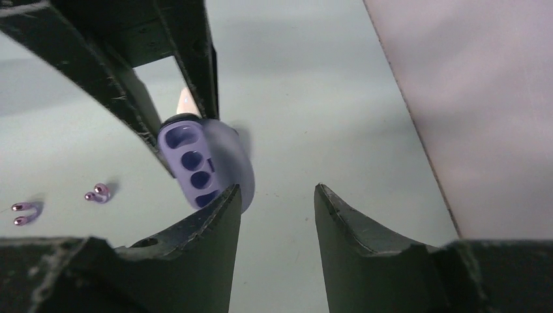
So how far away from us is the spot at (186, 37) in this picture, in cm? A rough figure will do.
13cm.
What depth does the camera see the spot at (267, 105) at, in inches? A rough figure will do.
19in.
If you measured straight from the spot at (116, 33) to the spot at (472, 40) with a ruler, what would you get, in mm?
456mm.
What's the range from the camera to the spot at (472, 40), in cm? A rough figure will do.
40cm.
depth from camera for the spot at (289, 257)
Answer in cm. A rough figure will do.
41cm.
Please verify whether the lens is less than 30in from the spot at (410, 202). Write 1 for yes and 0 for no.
1
